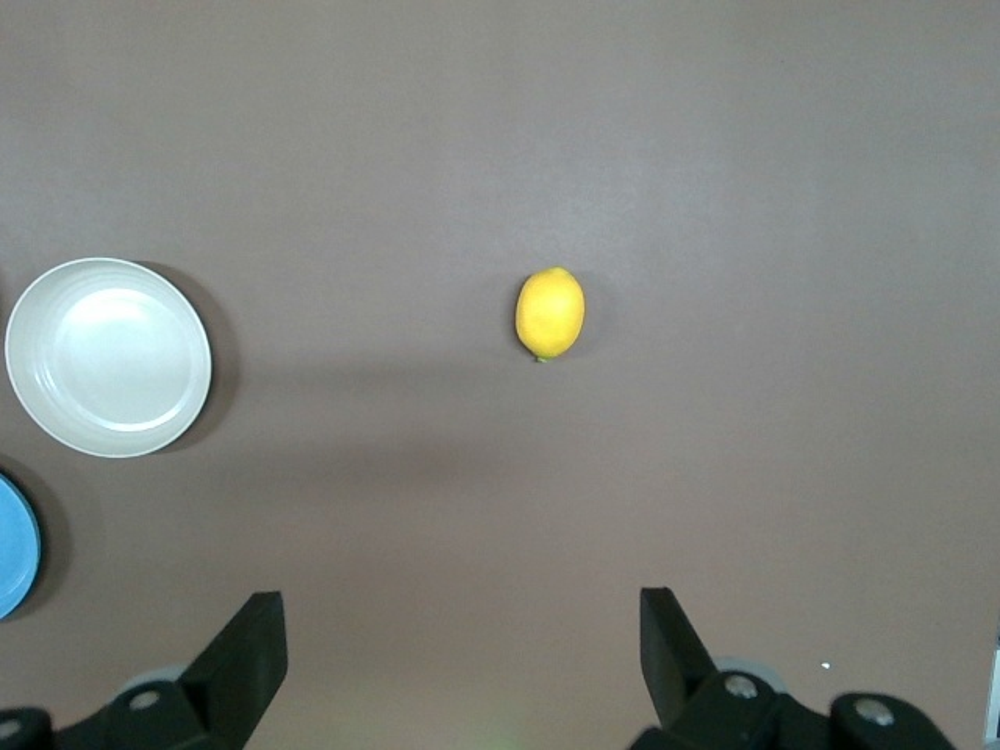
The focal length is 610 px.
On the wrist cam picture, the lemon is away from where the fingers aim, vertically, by 8 cm up.
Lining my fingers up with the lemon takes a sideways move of 6 cm to the right.
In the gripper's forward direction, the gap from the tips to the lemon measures 41 cm.
